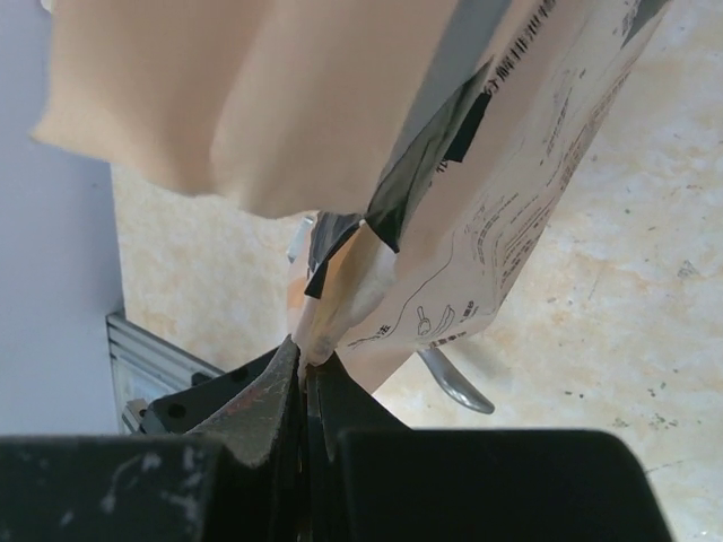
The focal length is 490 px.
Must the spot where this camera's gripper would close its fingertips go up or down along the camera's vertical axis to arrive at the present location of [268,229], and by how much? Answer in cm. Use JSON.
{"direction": "up", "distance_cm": 6.6}

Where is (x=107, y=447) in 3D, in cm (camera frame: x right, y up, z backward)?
(-1.7, -1.2, -3.2)

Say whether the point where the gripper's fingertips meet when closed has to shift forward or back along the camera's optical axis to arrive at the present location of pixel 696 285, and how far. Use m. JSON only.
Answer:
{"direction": "forward", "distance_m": 0.188}

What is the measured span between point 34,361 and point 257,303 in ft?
1.260

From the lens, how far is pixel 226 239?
0.560m

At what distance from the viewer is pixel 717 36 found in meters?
0.297

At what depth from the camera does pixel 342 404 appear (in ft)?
0.290

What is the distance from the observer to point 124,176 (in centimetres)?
63.1

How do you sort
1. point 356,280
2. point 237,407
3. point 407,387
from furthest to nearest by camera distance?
point 407,387 > point 356,280 > point 237,407

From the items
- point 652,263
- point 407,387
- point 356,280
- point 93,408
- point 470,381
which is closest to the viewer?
point 356,280

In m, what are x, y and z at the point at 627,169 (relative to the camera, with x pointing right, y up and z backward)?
(0.176, 0.067, -0.338)

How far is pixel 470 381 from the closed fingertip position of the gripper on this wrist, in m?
0.325

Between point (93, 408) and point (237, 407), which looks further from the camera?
point (93, 408)

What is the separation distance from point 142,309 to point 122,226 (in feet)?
0.411

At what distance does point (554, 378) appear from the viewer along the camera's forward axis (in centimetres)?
40.3

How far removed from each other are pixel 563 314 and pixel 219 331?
1.337 ft

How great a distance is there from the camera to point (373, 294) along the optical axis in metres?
0.115

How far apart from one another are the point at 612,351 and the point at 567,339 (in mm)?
31

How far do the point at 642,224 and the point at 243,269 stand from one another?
0.392m

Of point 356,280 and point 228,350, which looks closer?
point 356,280

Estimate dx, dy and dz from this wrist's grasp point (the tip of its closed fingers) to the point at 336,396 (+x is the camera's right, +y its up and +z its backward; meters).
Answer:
(0.011, -0.002, 0.056)

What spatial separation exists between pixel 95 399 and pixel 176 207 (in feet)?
1.343

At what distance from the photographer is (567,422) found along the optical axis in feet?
1.339

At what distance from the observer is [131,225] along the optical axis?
65.2 centimetres

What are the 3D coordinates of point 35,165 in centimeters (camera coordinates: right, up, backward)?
(-42.6, 13.9, -60.2)

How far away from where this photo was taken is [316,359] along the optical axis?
11.5 cm
